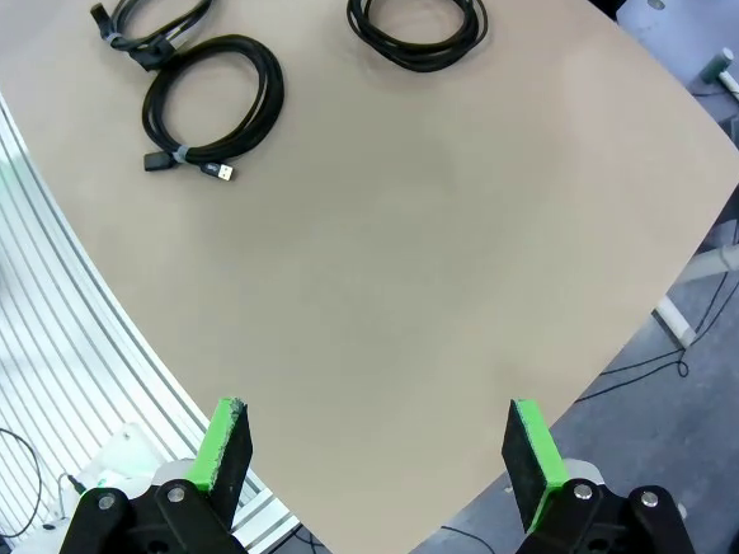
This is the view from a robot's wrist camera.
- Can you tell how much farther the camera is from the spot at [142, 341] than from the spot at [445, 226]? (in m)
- 0.15 m
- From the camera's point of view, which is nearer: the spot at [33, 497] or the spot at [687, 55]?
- the spot at [33, 497]
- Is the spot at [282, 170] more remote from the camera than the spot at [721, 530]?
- no
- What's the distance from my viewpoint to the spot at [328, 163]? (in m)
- 0.41 m
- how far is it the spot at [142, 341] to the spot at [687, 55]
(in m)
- 1.94 m
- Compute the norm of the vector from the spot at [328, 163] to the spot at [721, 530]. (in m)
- 1.71 m
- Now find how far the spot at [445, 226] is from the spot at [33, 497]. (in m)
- 0.73 m
